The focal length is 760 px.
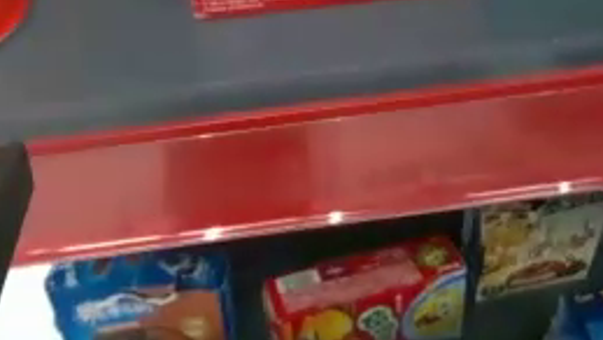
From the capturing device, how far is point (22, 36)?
263 mm

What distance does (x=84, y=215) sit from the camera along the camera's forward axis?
23.7cm

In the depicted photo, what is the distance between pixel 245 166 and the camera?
0.237m

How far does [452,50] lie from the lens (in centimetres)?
24.5

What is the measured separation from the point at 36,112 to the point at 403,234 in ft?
1.306

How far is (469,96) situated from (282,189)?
64 mm

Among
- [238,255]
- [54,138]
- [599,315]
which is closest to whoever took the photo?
[54,138]

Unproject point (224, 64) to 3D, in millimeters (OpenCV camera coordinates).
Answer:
(-25, -34, 246)

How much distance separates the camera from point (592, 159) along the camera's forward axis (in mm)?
250

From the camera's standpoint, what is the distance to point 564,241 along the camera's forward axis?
0.605 meters

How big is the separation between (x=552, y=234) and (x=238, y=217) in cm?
41.2

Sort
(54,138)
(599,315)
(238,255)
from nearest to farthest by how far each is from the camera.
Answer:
1. (54,138)
2. (599,315)
3. (238,255)

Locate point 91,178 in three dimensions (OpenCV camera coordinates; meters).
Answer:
(-0.065, 0.003, 0.233)

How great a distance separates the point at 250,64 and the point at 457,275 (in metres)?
0.363

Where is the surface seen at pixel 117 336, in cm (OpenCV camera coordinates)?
(-14.2, 12.8, 57.2)

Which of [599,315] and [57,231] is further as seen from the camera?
[599,315]

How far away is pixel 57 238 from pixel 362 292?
0.343 meters

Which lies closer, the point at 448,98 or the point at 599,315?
the point at 448,98

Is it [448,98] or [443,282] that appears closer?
[448,98]

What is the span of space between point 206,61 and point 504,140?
0.322ft

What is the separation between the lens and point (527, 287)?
633mm

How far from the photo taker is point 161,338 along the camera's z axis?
1.882 ft

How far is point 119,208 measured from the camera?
0.780 ft
